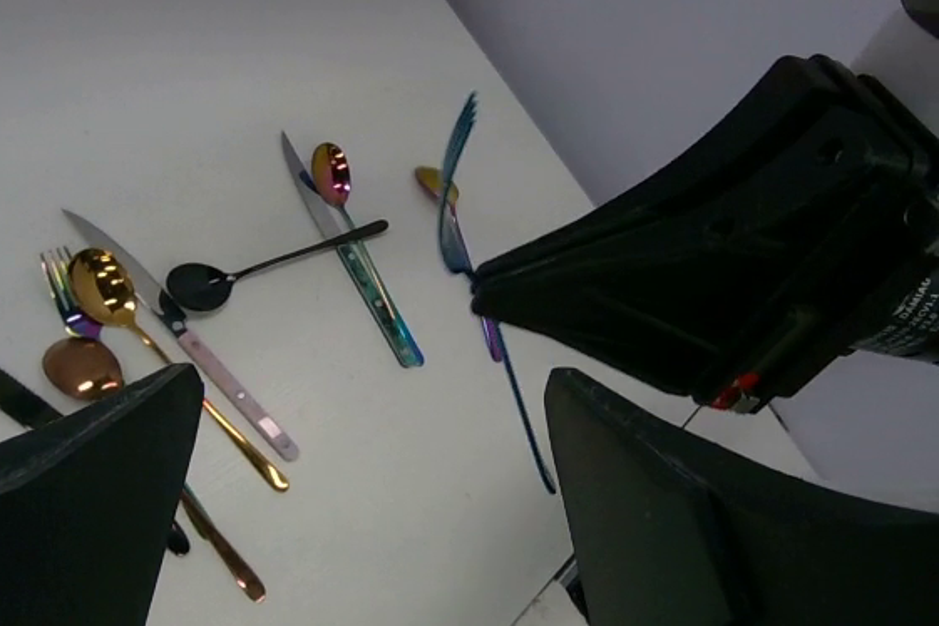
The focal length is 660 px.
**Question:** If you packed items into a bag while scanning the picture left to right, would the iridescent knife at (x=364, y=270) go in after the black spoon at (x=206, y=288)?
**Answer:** yes

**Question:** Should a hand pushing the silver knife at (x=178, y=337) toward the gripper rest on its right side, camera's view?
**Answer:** no

